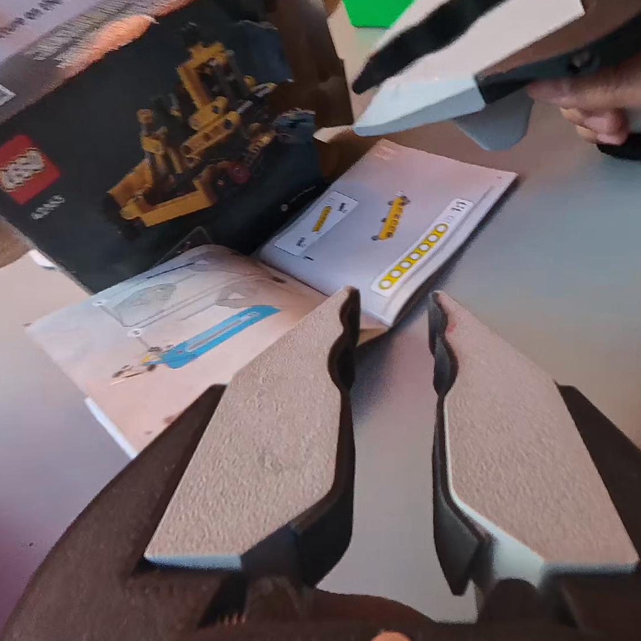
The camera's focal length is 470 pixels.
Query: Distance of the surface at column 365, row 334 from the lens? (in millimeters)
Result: Roughly 210 mm
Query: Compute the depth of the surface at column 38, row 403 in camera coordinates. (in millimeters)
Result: Roughly 279 mm
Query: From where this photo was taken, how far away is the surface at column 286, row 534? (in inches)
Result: Roughly 2.7 in
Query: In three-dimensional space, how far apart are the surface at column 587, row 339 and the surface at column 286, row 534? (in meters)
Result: Roughly 0.168 m
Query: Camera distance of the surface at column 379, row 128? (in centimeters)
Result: Roughly 21.2 cm
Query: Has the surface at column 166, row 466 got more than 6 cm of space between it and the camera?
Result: Yes
